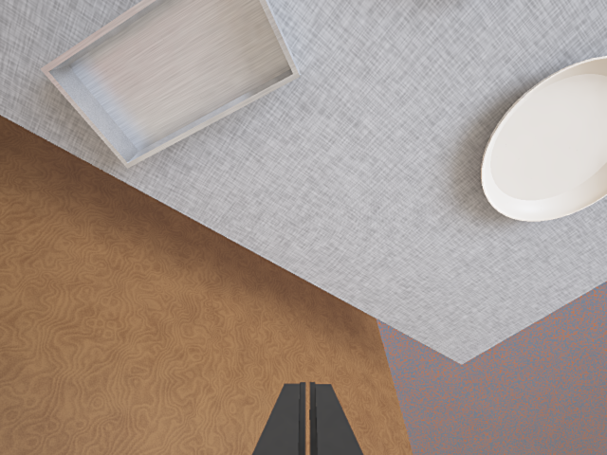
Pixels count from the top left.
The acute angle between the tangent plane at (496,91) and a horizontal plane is 0 deg.
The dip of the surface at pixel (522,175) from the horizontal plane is 0 deg.
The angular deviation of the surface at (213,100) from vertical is 90 deg.
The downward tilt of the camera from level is 55 deg.
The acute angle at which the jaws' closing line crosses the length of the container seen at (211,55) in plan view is 25 deg.
